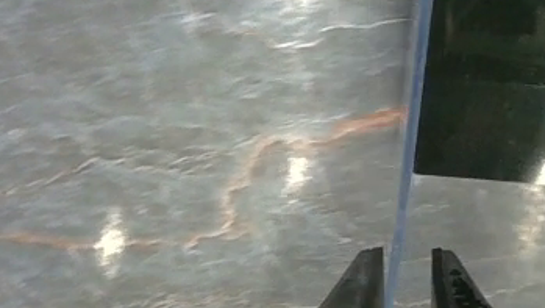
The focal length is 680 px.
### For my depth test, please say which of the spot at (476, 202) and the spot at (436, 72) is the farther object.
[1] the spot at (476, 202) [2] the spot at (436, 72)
1

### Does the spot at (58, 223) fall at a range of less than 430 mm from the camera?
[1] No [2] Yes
2

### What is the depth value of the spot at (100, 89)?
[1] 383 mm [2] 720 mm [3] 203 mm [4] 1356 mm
3

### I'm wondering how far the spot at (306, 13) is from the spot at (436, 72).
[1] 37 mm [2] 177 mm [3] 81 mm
1

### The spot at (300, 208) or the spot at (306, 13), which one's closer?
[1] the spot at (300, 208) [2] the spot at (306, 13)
2

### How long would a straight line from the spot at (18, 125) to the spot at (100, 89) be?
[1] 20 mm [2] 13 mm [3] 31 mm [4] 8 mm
3

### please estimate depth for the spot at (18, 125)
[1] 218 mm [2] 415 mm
1

